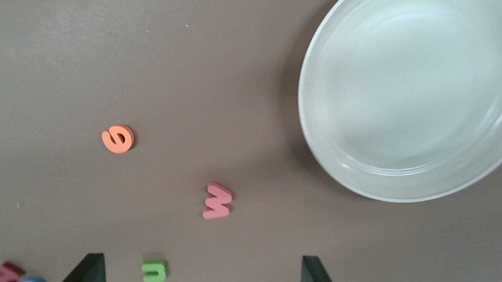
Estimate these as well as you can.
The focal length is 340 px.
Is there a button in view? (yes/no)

no

Shift needed to aim at the beige plate at pixel (408, 80), excluding any forward motion? Report lengths in m. Answer "None" if you can't see it.

0.17 m right, then 0.10 m up

